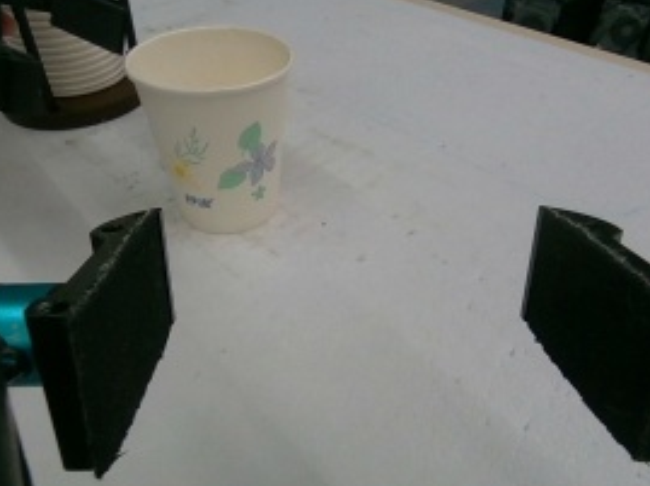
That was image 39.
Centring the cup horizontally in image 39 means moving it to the right.
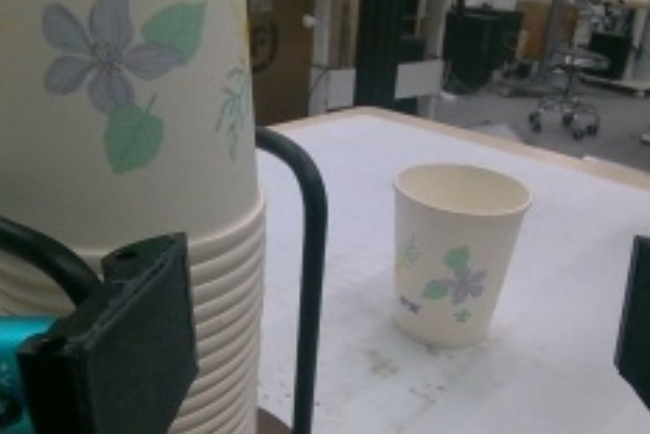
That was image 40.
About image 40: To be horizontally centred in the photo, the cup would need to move left.
